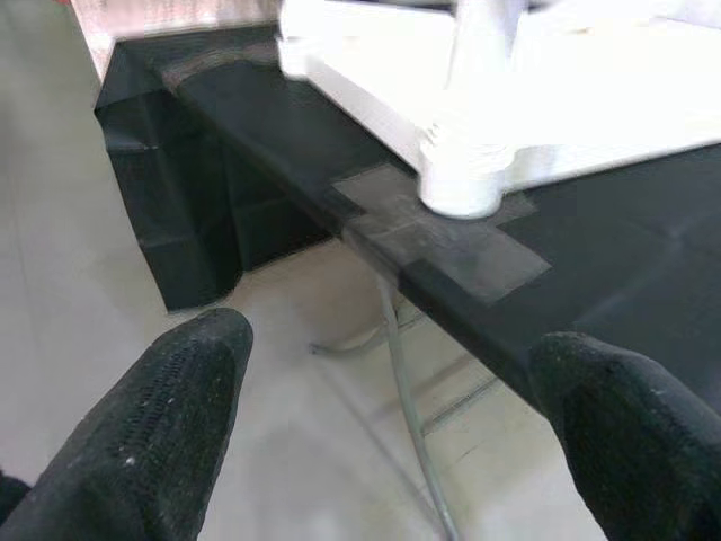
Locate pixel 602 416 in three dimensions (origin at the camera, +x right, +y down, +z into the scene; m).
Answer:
(0.040, 0.025, 0.076)

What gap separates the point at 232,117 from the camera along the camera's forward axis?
414 mm

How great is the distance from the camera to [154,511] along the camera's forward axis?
0.061 m

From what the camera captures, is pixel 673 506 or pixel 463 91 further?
pixel 463 91

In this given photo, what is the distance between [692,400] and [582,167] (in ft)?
0.928

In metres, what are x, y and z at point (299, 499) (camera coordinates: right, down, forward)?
(-0.113, 0.418, 0.829)

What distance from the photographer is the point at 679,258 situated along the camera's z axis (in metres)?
0.262

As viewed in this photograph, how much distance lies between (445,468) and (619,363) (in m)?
0.887

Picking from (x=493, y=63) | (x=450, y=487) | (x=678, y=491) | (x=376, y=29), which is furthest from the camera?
(x=450, y=487)

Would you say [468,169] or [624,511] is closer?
[624,511]

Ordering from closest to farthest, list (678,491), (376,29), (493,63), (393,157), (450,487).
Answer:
(678,491), (493,63), (393,157), (376,29), (450,487)

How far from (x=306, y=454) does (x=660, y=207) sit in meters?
0.769

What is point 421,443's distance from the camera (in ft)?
2.943

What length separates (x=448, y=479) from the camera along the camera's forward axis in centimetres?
86.1

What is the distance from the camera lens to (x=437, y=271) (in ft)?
0.849

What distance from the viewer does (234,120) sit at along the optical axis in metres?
0.412

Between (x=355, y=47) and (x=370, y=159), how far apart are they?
0.191 meters

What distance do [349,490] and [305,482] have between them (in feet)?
0.271

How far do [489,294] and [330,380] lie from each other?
80.8 centimetres

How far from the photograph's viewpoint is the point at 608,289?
245 millimetres

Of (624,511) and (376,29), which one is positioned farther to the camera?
(376,29)

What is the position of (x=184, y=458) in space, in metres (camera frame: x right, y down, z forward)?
(-0.026, 0.028, 0.068)

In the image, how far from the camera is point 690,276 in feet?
0.822
